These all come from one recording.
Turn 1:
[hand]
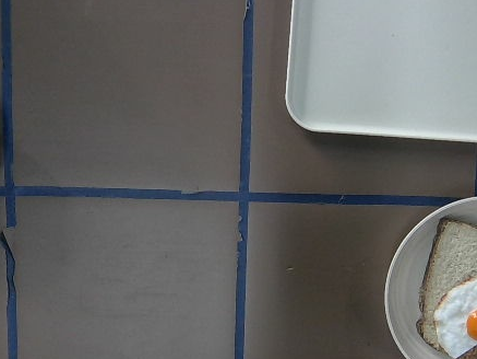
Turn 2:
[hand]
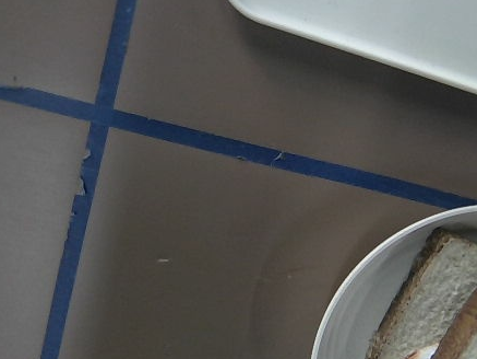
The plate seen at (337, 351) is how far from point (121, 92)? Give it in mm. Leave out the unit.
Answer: 194
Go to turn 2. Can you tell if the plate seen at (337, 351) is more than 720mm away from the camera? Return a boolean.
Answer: false
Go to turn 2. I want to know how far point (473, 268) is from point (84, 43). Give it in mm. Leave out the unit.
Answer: 248
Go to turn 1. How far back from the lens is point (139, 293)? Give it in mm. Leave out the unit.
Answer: 526
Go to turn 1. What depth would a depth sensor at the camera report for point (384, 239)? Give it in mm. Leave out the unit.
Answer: 515
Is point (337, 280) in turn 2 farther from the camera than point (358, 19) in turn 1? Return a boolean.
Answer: false
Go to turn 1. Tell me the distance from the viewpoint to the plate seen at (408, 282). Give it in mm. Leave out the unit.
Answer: 507
